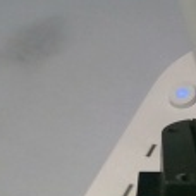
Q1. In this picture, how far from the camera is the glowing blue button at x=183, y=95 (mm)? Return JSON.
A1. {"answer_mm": 197}

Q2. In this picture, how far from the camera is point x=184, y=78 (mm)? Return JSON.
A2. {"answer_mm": 207}

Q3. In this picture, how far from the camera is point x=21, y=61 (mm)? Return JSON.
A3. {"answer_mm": 325}

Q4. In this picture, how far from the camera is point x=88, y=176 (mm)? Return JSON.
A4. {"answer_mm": 229}

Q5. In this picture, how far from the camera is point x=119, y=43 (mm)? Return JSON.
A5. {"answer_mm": 288}

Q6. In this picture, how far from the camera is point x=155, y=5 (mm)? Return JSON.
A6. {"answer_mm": 297}

